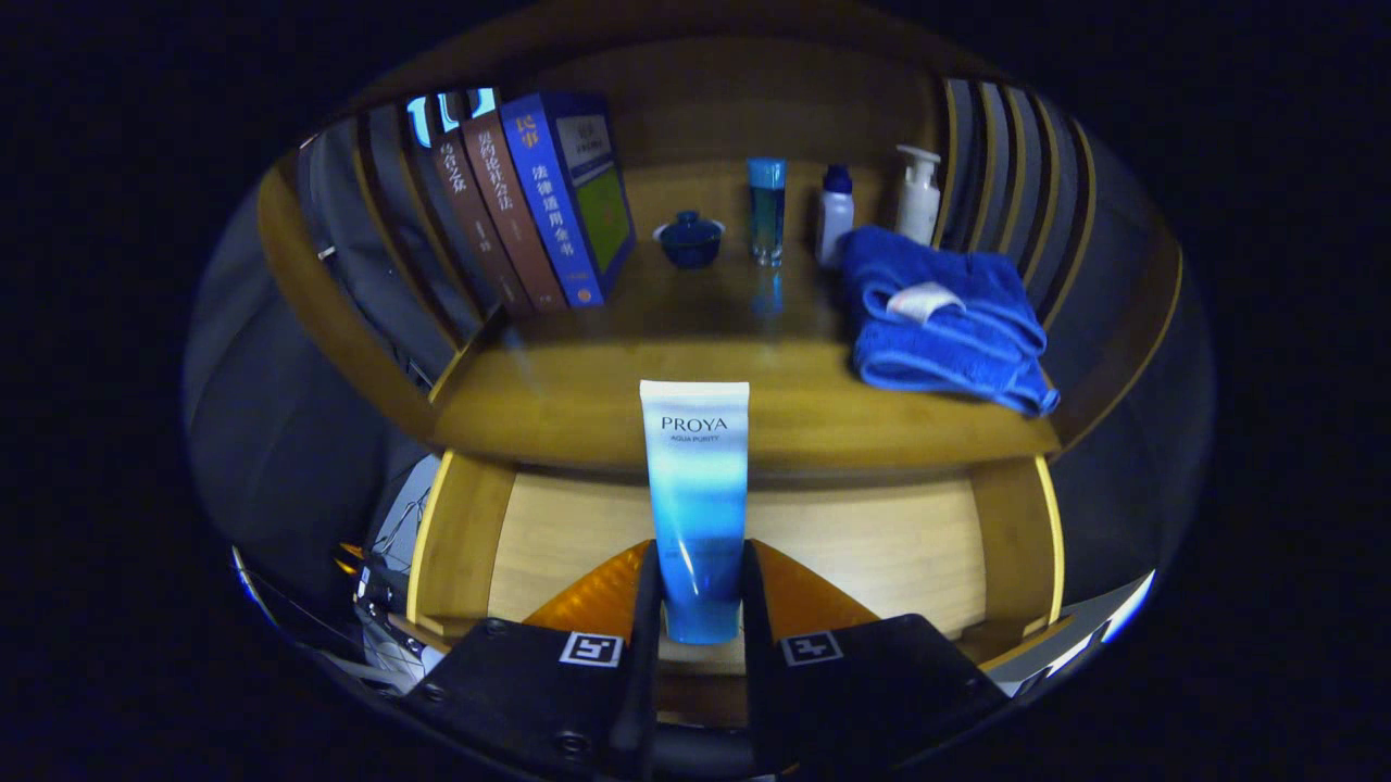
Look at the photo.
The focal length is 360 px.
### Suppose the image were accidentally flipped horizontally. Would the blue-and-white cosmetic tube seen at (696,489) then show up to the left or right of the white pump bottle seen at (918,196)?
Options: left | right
right

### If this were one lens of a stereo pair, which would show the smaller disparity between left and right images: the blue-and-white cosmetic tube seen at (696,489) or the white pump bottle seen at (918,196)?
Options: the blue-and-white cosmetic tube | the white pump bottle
the white pump bottle

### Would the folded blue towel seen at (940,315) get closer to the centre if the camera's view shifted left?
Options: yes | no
no

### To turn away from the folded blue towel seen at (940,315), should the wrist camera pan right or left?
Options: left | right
left

